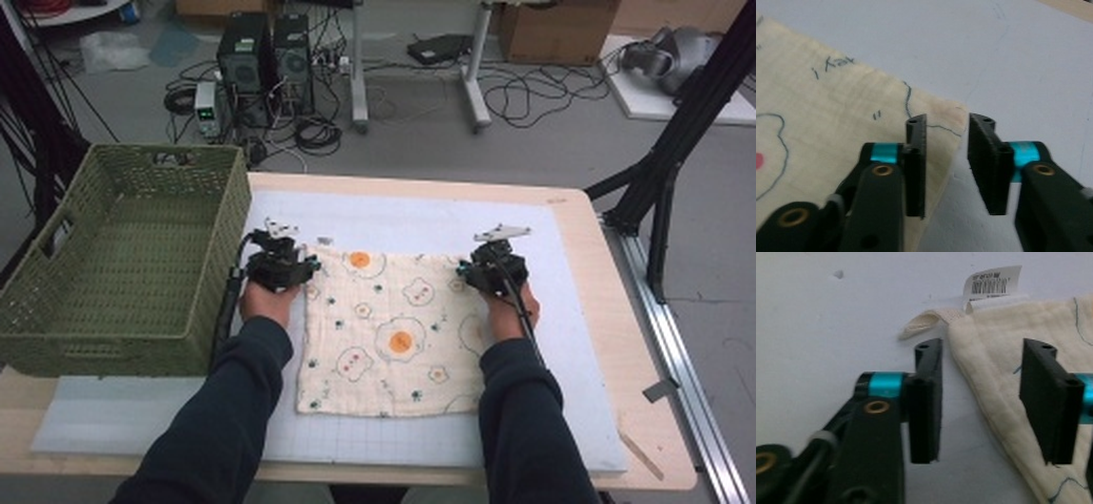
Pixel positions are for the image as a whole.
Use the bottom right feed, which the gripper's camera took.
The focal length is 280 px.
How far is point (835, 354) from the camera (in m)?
0.133
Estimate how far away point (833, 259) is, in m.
0.170
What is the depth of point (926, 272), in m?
0.167
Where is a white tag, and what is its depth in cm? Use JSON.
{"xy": [992, 282], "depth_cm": 15.5}
